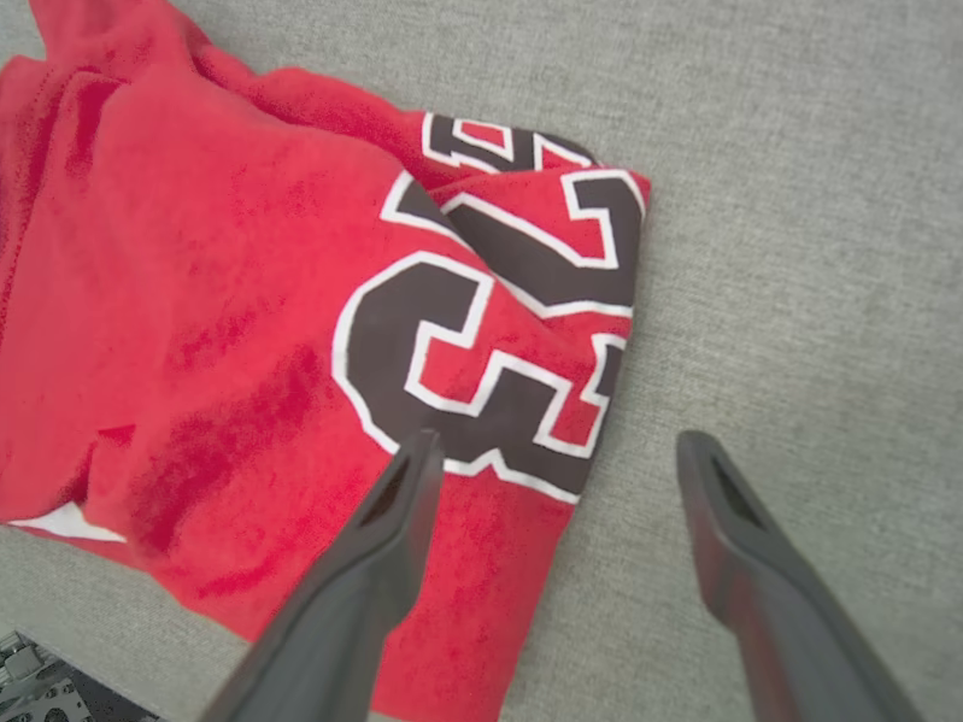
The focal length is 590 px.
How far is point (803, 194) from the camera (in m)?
0.154
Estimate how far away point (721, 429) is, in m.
0.153
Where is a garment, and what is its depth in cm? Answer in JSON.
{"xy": [247, 271], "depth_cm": 13.9}
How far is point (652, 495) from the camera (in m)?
0.156
